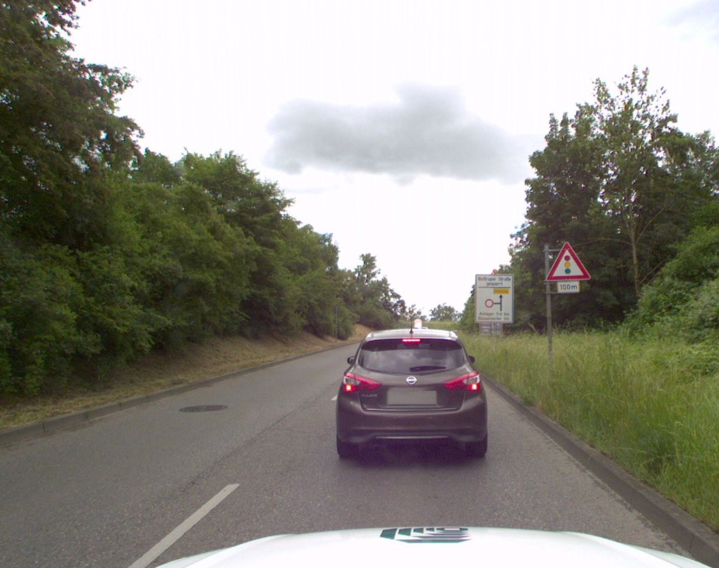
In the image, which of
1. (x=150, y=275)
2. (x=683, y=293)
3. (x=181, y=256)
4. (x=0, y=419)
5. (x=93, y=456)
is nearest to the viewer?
(x=93, y=456)

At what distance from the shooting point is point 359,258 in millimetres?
79703

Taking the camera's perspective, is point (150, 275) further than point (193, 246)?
No

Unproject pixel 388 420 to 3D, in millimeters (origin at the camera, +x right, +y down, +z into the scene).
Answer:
(331, 1455, 5675)

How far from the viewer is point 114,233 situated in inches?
550

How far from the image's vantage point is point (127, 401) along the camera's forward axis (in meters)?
10.5

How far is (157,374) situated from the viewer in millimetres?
15028

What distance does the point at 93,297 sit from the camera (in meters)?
12.6

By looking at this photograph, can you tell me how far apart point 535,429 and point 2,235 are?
32.7ft

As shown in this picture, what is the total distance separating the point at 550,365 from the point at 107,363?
31.3 feet

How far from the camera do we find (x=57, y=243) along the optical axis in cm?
1340

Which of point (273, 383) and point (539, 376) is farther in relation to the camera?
point (273, 383)

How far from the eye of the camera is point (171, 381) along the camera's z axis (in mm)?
14176

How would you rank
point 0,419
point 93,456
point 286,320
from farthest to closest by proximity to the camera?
point 286,320 > point 0,419 > point 93,456

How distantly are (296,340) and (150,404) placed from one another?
2041cm

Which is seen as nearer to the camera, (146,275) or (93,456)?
(93,456)

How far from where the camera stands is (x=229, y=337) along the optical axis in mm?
24776

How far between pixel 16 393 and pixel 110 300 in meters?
2.64

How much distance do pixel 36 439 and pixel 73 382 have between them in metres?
4.56

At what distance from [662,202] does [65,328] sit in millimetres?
29126

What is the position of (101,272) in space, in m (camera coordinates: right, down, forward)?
(-5.41, -0.19, 12.20)

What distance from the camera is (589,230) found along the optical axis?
28705 millimetres

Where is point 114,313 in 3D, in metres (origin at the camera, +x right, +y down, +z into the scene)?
(-5.11, 0.66, 12.04)
